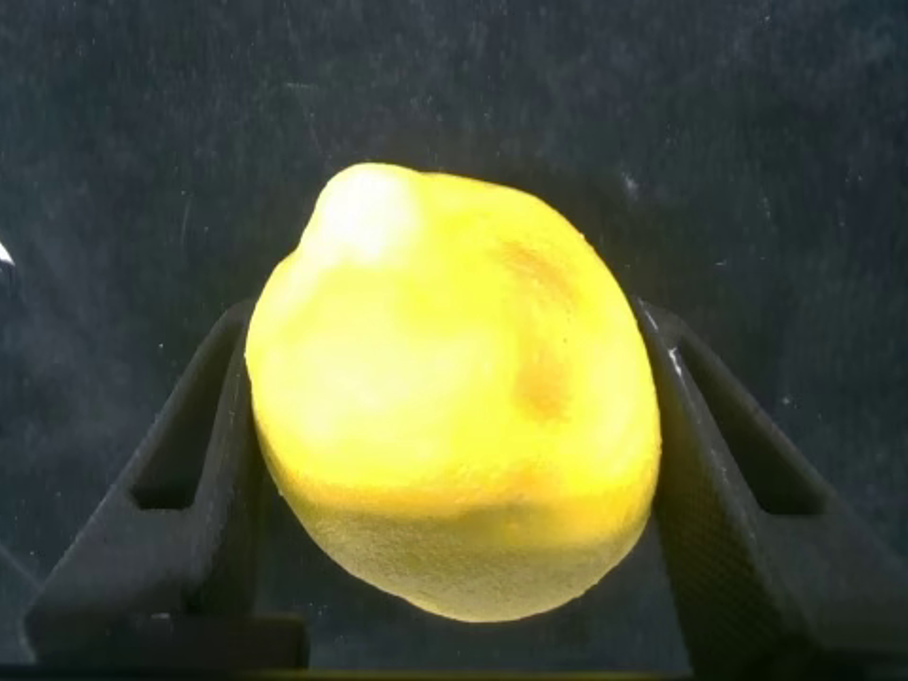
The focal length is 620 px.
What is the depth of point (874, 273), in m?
0.12
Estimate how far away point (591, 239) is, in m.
0.12
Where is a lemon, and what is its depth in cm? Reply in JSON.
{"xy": [456, 415], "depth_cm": 7.6}
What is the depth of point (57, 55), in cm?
11.1
